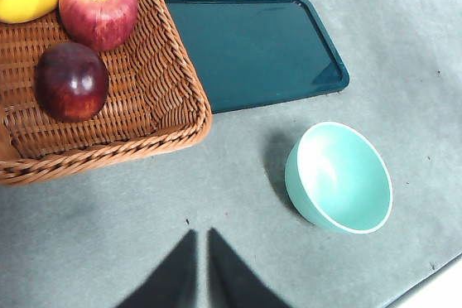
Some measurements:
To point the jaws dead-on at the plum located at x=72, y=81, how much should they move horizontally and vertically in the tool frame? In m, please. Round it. 0.10 m left, then 0.02 m up
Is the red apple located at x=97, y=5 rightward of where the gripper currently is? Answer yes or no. No
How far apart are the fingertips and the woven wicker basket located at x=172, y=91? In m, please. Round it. 0.25 m
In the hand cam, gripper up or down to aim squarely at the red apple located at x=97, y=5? Up
